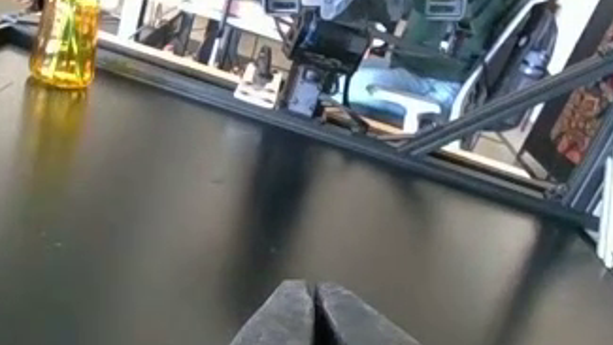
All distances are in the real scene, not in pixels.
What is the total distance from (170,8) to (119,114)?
1.45 metres

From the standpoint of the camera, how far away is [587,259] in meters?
0.67

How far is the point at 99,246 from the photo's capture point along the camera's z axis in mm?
391

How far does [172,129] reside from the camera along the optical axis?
2.025ft

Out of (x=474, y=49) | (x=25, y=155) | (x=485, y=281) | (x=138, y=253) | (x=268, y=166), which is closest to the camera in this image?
(x=138, y=253)

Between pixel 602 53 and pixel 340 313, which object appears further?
pixel 602 53

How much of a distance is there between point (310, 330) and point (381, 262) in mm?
428

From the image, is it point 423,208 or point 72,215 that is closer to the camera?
point 72,215

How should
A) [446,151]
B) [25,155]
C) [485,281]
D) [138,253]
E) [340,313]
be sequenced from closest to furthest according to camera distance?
[340,313] → [138,253] → [25,155] → [485,281] → [446,151]

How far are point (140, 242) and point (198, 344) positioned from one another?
0.11 meters

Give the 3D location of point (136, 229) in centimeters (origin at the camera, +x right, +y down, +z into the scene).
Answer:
(-12.1, 4.0, 42.6)

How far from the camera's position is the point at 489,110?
74.1cm

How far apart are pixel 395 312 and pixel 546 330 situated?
137mm

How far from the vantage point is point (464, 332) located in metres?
0.45

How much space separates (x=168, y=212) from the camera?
46.2 centimetres

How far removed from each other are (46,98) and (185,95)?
0.19m

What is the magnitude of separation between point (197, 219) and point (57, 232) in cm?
11.1

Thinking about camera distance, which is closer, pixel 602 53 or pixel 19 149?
pixel 19 149

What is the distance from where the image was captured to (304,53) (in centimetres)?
71.4

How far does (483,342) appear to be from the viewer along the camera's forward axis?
44.3 cm

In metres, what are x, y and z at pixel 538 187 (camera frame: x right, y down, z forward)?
(0.301, 0.021, 0.823)

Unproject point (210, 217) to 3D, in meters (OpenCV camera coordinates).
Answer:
(-0.077, 0.036, 0.477)

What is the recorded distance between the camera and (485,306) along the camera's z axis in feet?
1.62
